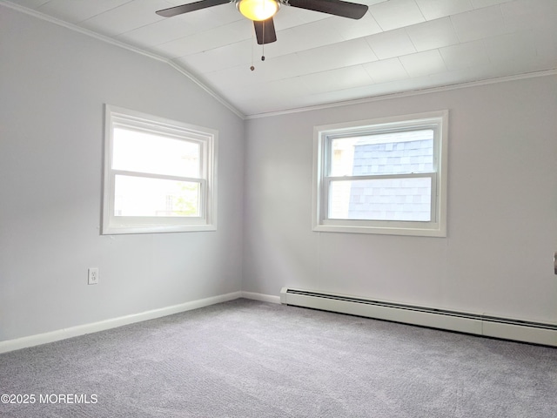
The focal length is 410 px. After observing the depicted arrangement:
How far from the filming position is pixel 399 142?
3.96 m

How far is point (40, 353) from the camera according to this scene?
9.10 ft

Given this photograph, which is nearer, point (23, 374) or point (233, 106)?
point (23, 374)

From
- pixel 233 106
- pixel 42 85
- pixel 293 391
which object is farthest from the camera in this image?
pixel 233 106

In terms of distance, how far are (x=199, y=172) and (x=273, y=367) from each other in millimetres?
2398

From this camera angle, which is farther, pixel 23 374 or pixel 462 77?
pixel 462 77

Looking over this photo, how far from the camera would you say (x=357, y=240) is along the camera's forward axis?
407 centimetres

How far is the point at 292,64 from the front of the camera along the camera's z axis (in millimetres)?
3680

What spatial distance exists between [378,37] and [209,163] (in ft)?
6.97

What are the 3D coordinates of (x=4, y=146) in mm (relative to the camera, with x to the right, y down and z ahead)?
(-1856, -422, 2793)

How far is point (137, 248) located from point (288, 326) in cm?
150

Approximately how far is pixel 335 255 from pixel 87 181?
2.40m

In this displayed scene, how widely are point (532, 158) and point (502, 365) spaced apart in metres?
1.60

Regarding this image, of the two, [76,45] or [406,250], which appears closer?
[76,45]

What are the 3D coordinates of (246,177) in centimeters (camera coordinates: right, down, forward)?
(-37, -37, 484)

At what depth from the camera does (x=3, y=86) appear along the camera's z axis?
2797 mm

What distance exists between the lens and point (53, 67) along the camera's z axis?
3.06 meters

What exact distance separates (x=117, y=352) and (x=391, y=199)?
2.69 metres

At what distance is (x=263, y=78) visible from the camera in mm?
3988

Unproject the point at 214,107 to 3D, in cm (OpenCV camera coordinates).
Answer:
(-69, -109, 443)

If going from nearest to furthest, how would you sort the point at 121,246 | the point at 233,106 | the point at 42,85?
1. the point at 42,85
2. the point at 121,246
3. the point at 233,106

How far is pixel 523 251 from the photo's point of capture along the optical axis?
10.7ft

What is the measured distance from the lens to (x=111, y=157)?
3.47m
